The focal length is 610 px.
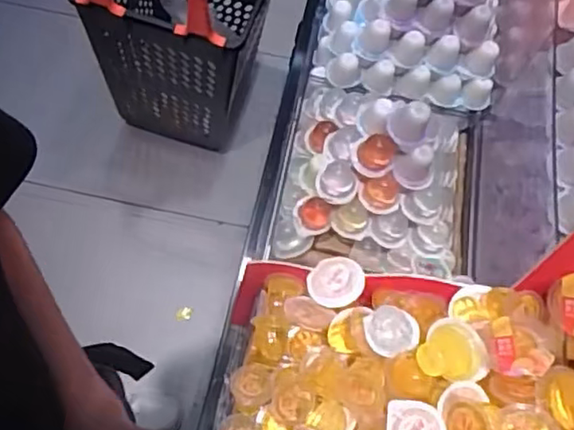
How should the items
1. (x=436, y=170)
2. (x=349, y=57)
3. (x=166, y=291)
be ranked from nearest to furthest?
(x=436, y=170) < (x=349, y=57) < (x=166, y=291)

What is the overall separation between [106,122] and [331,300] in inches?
55.07

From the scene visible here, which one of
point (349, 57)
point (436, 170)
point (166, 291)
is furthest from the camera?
point (166, 291)

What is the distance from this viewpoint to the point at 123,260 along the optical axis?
168.0cm

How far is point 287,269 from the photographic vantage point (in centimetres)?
66.8

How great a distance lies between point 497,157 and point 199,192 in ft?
3.459

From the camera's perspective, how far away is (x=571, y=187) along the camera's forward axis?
0.623 metres

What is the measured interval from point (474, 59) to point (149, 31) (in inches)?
27.86

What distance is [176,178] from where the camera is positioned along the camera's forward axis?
176.1cm

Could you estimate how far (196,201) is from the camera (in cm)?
173.8

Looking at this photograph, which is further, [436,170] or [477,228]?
[477,228]

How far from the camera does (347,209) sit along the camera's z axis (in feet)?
2.405

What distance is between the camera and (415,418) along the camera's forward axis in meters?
0.537

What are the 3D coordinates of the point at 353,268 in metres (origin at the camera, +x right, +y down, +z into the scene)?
(0.066, 0.054, 0.640)

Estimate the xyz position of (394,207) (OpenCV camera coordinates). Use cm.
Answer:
(12.2, -1.0, 72.2)

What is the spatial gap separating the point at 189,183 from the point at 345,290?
1.190 meters

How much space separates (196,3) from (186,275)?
31.87 inches

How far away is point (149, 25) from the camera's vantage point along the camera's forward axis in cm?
121.7

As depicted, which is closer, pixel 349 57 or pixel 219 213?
pixel 349 57

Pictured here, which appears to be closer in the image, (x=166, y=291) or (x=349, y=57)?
(x=349, y=57)

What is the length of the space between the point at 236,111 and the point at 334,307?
1256 mm

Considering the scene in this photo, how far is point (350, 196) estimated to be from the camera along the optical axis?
28.44 inches

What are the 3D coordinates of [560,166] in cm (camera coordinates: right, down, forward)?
(27.4, -5.0, 64.4)
